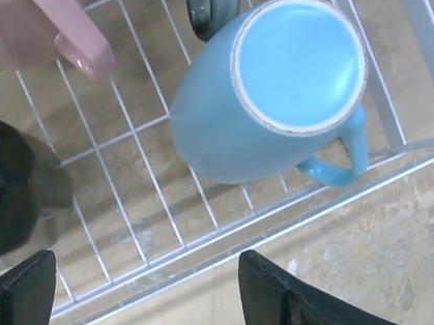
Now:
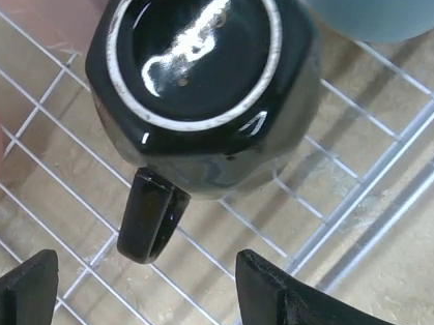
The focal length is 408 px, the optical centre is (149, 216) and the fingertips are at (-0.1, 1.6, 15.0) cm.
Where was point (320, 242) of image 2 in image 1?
[101, 294]
